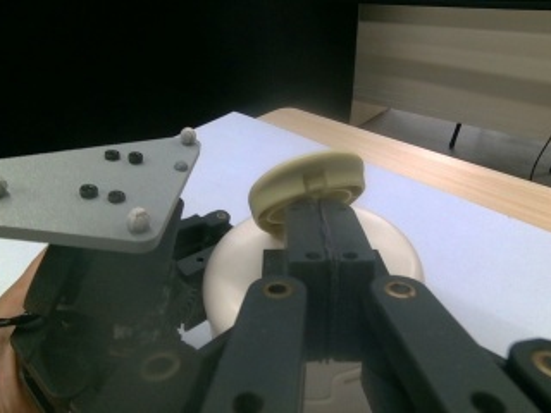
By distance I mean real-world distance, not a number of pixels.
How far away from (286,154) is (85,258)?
0.35 meters

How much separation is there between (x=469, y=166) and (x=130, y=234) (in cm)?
41.9

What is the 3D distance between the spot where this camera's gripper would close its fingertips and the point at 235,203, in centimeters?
26.0

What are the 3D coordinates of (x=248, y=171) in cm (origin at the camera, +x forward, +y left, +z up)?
(41.6, 2.9, 3.9)

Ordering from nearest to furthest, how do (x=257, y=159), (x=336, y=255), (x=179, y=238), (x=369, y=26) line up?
(x=336, y=255), (x=179, y=238), (x=257, y=159), (x=369, y=26)

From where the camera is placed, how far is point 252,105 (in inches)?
39.86

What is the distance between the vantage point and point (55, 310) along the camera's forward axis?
0.368ft

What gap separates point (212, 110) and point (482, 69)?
0.94 metres

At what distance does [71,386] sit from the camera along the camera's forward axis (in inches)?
4.22

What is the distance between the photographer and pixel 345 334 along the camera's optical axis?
8.0cm

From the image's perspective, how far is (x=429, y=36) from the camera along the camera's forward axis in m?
1.31

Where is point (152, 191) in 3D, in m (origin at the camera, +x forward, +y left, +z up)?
(0.103, 0.034, 0.004)

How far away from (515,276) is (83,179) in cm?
27.6

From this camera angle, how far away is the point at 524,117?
1225 mm

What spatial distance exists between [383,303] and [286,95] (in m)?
1.09

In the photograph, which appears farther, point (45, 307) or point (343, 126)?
point (343, 126)

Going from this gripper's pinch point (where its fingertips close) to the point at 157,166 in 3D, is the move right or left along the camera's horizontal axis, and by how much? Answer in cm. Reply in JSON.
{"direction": "left", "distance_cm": 4.7}

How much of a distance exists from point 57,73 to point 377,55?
119.8 cm

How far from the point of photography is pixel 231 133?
19.87 inches

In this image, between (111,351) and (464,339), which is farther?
(111,351)

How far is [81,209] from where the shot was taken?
9.1 centimetres

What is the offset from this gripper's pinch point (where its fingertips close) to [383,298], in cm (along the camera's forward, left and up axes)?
(-4.5, -0.9, -1.0)

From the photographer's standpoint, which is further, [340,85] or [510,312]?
[340,85]

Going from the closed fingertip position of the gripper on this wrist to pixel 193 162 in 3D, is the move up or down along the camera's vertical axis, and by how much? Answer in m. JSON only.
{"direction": "up", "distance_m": 0.021}

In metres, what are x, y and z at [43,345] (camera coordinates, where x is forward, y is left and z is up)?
(0.115, 0.071, -0.042)

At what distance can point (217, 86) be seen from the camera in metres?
0.91

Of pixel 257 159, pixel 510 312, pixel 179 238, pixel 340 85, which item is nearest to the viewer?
pixel 179 238
